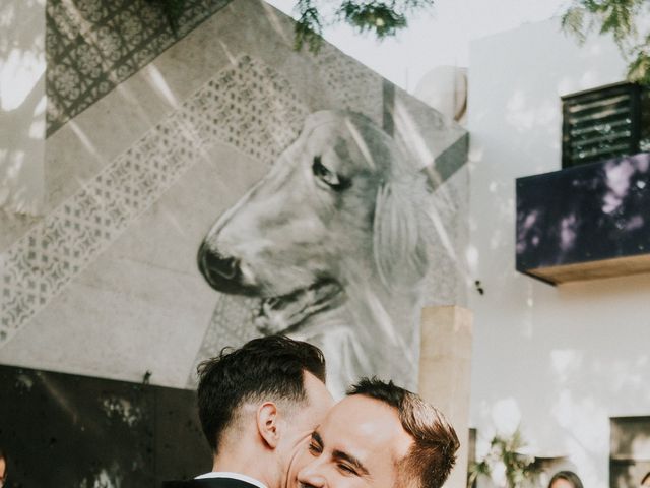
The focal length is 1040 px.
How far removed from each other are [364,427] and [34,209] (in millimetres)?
6631

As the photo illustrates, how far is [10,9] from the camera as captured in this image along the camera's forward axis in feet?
26.7

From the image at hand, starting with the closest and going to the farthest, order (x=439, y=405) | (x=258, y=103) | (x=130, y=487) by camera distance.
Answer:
(x=439, y=405)
(x=130, y=487)
(x=258, y=103)

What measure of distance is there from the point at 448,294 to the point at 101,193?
4.97m

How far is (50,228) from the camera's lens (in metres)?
8.20

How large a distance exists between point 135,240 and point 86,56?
1576 millimetres

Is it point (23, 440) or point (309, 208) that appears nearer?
point (23, 440)

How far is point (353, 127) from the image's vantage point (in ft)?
36.5

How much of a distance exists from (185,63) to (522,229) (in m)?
4.51

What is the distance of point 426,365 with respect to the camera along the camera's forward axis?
6.68 m

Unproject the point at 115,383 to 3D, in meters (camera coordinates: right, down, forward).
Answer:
(-1.70, 1.13, 8.41)

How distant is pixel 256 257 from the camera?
32.0ft

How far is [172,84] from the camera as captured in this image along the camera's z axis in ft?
30.4

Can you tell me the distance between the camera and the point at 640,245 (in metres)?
10.7

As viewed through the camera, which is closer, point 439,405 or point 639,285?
point 439,405

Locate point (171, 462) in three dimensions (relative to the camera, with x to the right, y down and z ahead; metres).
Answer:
(-1.29, 1.83, 8.72)

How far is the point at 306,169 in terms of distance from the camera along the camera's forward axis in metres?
10.5

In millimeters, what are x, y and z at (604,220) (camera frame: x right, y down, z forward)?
(2982, -254, 11055)

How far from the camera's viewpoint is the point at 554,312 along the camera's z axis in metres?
12.0

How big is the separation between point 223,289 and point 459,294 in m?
3.90

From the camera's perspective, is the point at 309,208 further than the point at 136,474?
Yes

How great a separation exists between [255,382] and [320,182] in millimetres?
8160

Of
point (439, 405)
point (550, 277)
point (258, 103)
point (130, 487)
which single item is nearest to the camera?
point (439, 405)
